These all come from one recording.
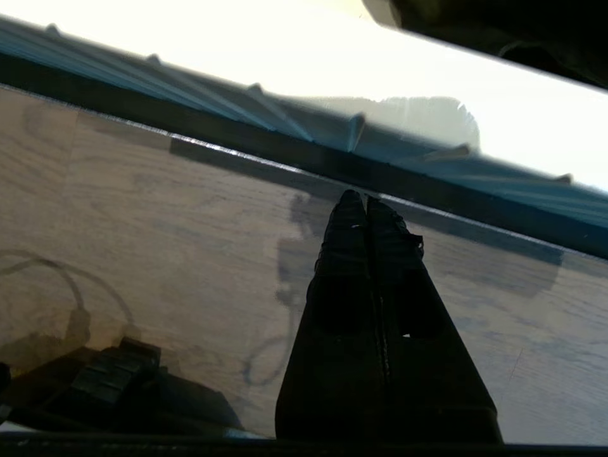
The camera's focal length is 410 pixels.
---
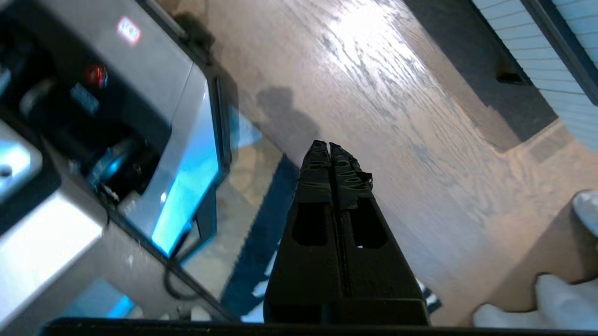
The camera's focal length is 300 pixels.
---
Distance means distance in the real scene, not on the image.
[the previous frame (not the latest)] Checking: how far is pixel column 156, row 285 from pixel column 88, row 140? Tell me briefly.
Straight line: 20.1 cm.
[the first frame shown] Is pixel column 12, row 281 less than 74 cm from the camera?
Yep
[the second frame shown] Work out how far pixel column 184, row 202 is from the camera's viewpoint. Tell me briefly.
50.3 cm from the camera.
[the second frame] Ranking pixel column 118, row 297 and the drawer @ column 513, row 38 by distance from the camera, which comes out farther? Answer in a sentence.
The drawer @ column 513, row 38 is the farther one.
